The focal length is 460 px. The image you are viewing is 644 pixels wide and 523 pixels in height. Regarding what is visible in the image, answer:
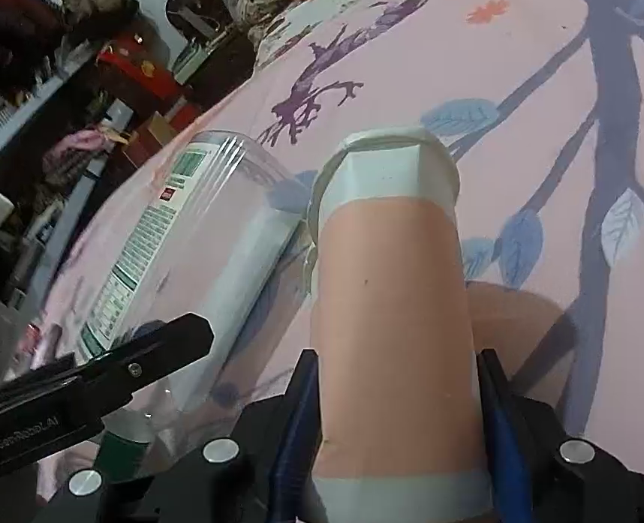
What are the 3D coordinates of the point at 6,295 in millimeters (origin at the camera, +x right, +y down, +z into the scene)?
(-873, 92, 1051)

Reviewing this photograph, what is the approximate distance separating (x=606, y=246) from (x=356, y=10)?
457mm

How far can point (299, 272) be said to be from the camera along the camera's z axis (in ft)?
0.723

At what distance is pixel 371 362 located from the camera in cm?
9.4

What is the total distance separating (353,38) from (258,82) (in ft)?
0.538

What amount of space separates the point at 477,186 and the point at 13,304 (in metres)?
1.235

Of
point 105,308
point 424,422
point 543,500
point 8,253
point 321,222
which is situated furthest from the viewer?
point 8,253

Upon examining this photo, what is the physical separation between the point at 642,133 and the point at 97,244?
2.179 feet

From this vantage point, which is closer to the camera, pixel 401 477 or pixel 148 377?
pixel 401 477

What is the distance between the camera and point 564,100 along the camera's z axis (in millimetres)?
163

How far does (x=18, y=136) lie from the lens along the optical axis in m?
1.392

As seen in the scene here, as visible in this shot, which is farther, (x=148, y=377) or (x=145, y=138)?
(x=145, y=138)

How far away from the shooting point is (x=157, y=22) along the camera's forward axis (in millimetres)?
2129

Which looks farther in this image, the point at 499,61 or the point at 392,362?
the point at 499,61

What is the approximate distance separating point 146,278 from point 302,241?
0.080 meters

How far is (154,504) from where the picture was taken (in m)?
0.072

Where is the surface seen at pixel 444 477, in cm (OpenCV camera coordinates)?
(2.3, 4.2, 8.1)

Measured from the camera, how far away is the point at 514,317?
0.427 feet

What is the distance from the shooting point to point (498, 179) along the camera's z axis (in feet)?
0.541

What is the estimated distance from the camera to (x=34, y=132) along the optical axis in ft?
5.099

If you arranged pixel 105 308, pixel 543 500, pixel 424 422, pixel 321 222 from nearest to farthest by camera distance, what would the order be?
pixel 543 500 < pixel 424 422 < pixel 321 222 < pixel 105 308

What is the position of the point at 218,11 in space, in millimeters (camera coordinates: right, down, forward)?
(-566, -1243, 2062)
